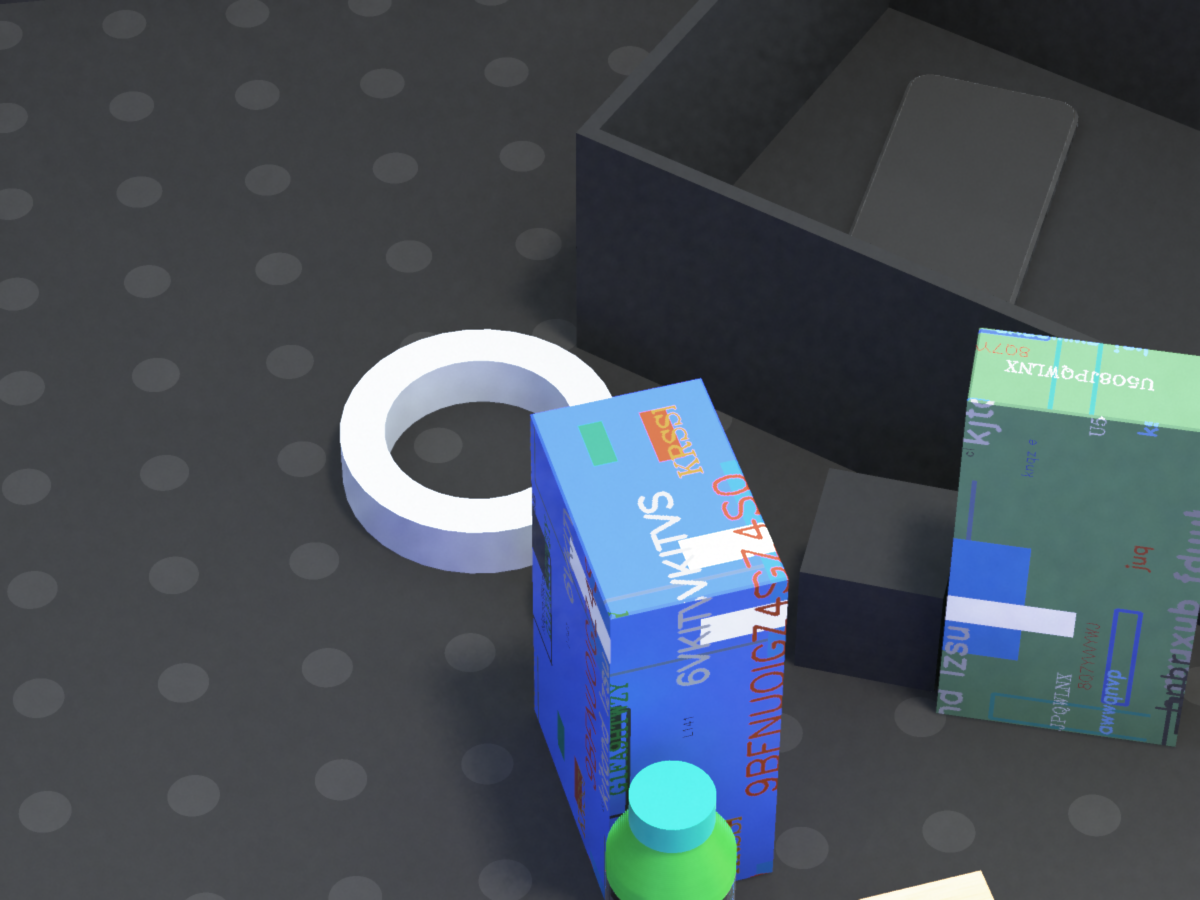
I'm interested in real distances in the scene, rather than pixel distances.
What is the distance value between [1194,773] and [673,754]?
223mm

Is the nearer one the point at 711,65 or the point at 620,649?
the point at 620,649

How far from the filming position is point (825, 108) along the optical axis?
1.753m

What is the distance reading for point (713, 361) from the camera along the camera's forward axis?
5.293ft

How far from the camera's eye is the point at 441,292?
5.507ft

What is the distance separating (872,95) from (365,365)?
27.1 centimetres

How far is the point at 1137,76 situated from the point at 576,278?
285 mm

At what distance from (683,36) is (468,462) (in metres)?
0.192

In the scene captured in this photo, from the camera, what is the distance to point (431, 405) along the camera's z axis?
1.628 metres

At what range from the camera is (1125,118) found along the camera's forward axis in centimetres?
174.9

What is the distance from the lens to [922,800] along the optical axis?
149.5 cm

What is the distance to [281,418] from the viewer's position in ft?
5.343

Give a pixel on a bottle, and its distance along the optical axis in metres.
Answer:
(671, 839), 1.365 metres

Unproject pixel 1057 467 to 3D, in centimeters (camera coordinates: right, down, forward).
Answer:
(16.2, 0.6, 141.3)

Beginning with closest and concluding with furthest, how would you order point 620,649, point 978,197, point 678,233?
point 620,649 < point 678,233 < point 978,197

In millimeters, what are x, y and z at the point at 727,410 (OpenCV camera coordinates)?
(52, -16, 1629)

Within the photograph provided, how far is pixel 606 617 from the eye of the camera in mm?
1346

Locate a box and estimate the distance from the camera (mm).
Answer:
(655, 612), 1344 mm

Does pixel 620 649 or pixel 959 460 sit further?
pixel 959 460
